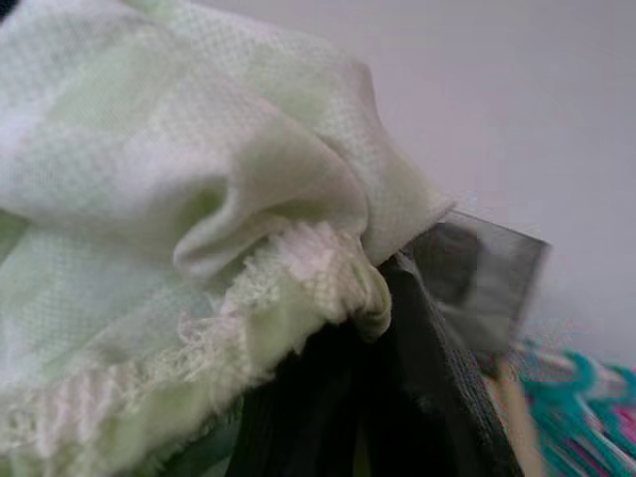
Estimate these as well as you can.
What is the distance between the surface at (117, 295) and the surface at (64, 222), measured point to point?
-> 1.6 cm
In this picture, how far from the camera is the surface at (316, 137)?
(1) 11.6 cm (2) 6.3 cm
-> 2
Is the separation between the surface at (64, 222) and the camera under 14 cm?
(1) Yes (2) No
-> 1
Estimate depth: the surface at (380, 239).
(1) 6.8 cm (2) 3.7 cm
-> 1
What's the camera depth reading for the surface at (411, 199)?
(1) 7.0 cm (2) 2.7 cm (3) 1.6 cm (4) 4.3 cm
-> 1
Estimate, in the real 3D scene, the distance from the surface at (380, 239) to the surface at (246, 282).
(1) 1.1 cm (2) 4.9 cm (3) 2.3 cm (4) 0.5 cm
-> 3
At what distance from the camera does the surface at (117, 295) appear?
(1) 14.6 cm (2) 10.2 cm (3) 7.1 cm (4) 5.0 cm
-> 3
